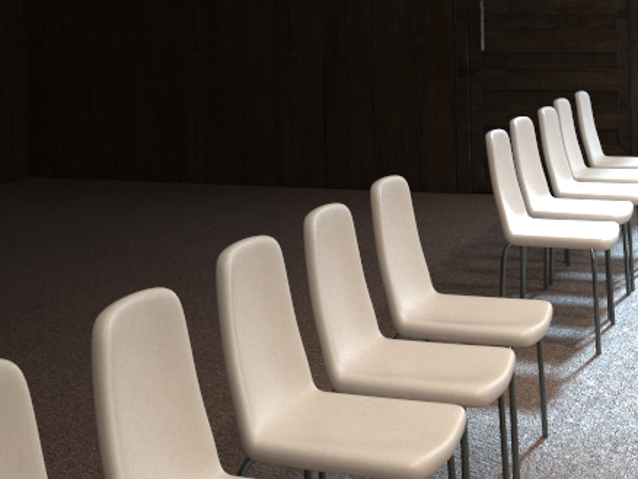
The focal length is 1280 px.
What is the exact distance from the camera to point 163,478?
2.79 metres

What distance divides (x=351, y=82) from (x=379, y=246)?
6003mm

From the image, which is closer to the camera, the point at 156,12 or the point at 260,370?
the point at 260,370

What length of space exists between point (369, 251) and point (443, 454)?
4703mm

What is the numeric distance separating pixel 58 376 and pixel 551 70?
5323 mm

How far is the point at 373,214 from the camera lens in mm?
4214

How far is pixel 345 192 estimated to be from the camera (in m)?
10.1

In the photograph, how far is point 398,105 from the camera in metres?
9.98

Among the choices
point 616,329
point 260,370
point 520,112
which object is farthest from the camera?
point 520,112

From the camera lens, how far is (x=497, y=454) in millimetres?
4449

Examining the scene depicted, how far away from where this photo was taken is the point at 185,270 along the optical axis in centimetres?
737

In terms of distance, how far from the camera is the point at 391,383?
360 centimetres

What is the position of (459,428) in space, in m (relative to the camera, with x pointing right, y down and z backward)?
(0.34, 0.45, -3.28)

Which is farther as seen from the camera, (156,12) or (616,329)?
(156,12)

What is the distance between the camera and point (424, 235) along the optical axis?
8.30 meters

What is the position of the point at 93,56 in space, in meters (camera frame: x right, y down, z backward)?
(-1.94, -1.55, -10.88)

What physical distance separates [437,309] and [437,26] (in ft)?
18.5

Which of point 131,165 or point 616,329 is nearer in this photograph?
point 616,329

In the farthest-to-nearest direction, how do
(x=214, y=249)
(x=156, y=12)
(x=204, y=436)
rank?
(x=156, y=12) → (x=214, y=249) → (x=204, y=436)

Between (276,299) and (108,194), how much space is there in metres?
6.97

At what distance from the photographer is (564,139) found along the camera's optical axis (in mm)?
7351

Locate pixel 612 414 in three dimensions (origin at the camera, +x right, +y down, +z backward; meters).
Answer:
(1.05, 0.60, -4.84)

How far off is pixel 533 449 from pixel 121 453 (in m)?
2.20
